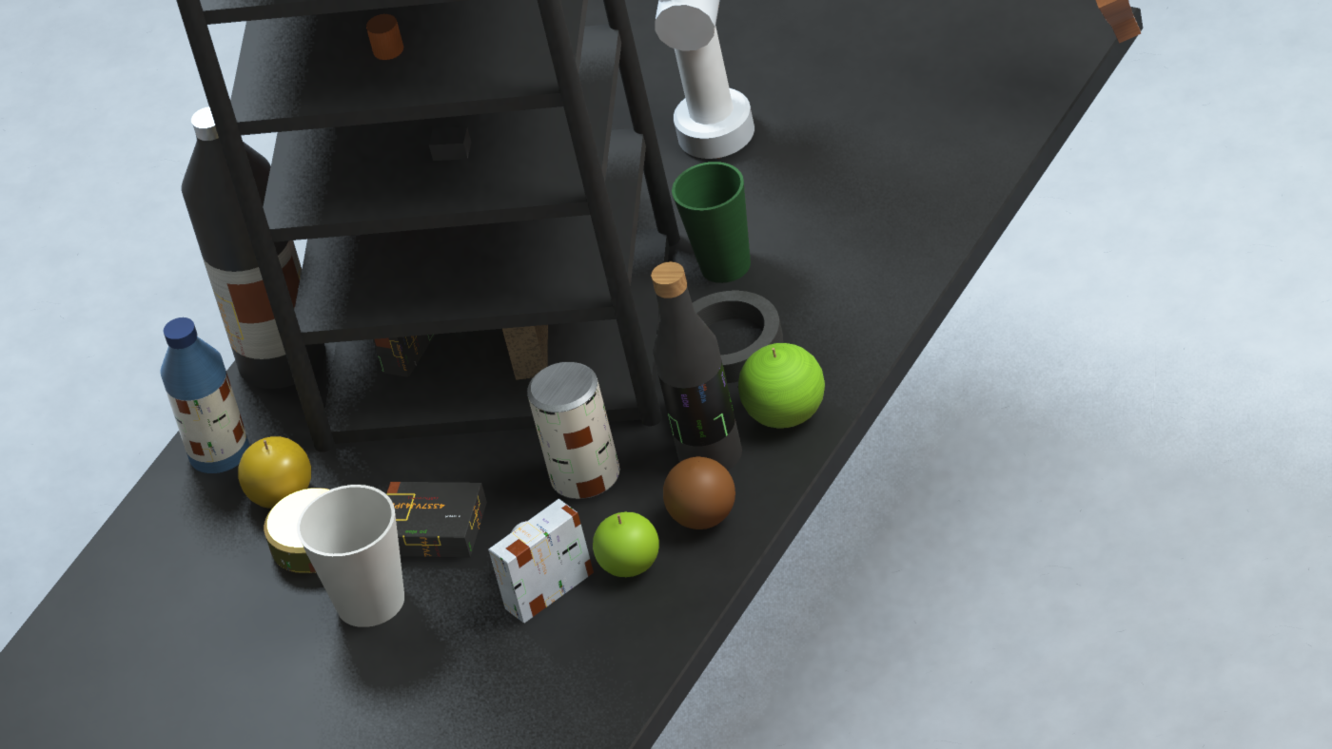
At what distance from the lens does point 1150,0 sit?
6.25 m

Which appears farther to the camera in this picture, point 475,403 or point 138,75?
point 138,75

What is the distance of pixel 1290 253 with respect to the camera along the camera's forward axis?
5.87 meters

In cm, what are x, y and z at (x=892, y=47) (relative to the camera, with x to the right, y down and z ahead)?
(23.0, -33.2, 517.3)

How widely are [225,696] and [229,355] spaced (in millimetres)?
1445

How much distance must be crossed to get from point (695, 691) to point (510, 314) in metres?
0.89

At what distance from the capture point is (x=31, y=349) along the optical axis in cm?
614.1

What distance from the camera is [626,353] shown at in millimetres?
4766

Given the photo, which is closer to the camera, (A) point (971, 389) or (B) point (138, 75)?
(A) point (971, 389)

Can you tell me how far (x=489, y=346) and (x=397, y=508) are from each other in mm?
236

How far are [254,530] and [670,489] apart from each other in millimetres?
417

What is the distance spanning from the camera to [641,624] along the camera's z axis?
182.55 inches

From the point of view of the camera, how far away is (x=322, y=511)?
15.364 ft

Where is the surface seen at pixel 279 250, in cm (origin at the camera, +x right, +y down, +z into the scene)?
(-36.8, -11.8, 486.1)

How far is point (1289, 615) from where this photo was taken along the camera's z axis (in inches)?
214.95

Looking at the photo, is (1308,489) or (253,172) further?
(1308,489)

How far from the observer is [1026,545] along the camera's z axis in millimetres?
5606
